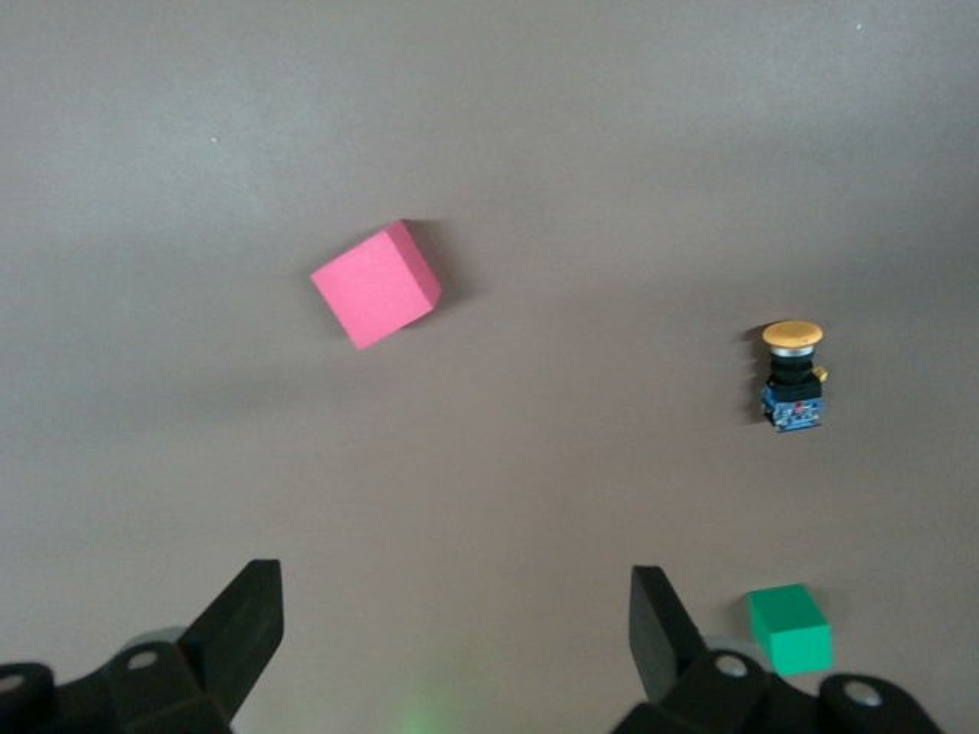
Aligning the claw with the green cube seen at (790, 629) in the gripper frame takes 0.254 metres right and 0.177 metres down.
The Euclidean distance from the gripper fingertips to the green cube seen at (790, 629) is 0.437 metres.
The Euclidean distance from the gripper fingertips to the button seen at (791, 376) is 0.355 metres.
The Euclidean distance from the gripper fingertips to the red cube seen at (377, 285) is 0.257 metres.
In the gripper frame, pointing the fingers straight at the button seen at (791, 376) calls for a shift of 0.227 metres right and 0.036 metres up.
